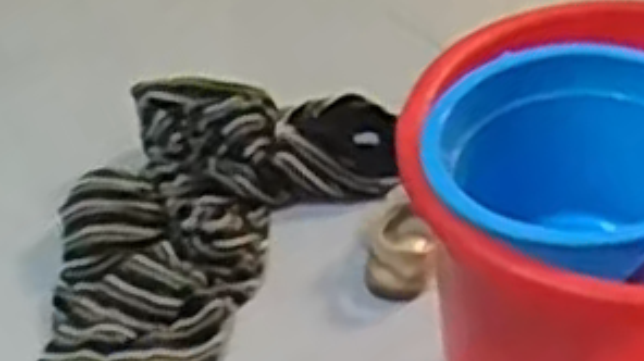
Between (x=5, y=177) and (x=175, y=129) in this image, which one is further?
(x=5, y=177)

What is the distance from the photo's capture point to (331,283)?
1199mm

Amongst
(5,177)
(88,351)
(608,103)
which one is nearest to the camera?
(608,103)

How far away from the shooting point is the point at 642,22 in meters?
0.972

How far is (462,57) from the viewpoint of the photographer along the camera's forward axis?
0.959 metres

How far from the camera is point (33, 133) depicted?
81.28 inches

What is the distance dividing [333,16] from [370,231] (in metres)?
1.215

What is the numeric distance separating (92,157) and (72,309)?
0.998 metres

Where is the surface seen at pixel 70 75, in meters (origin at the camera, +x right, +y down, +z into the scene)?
(-0.412, -0.173, 2.127)

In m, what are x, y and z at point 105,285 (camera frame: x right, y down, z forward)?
(-0.196, 0.095, 1.163)

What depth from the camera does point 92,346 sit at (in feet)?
3.663

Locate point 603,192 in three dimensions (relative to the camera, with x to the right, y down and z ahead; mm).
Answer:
(201, 8, 912)

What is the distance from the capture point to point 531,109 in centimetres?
93.0

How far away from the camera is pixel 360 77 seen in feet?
7.702

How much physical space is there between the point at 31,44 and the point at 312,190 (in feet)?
3.188

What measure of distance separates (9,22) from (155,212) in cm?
94.5

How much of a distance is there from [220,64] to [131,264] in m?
1.192

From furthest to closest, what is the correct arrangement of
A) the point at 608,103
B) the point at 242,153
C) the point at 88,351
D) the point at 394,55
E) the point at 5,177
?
the point at 394,55 > the point at 5,177 > the point at 242,153 > the point at 88,351 > the point at 608,103

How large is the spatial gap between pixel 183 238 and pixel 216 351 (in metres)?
0.126

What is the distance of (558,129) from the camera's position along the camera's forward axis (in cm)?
92.2

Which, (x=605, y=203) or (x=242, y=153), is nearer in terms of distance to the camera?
(x=605, y=203)

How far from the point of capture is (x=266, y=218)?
49.72 inches
